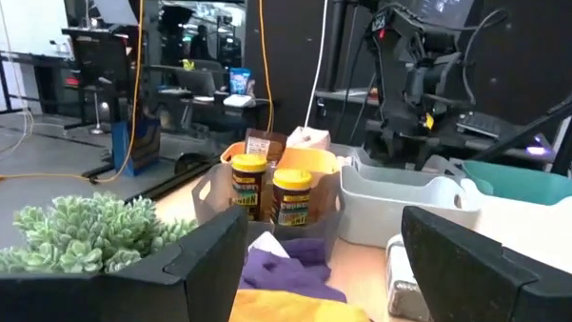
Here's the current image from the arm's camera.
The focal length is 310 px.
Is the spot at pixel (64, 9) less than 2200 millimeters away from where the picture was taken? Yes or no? no
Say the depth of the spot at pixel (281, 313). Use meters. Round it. 0.26 meters
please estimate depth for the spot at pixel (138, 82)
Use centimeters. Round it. 227 centimeters
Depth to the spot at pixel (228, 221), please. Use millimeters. 89 millimeters
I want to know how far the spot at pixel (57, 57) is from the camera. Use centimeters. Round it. 339 centimeters
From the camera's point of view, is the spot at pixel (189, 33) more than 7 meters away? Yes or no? no
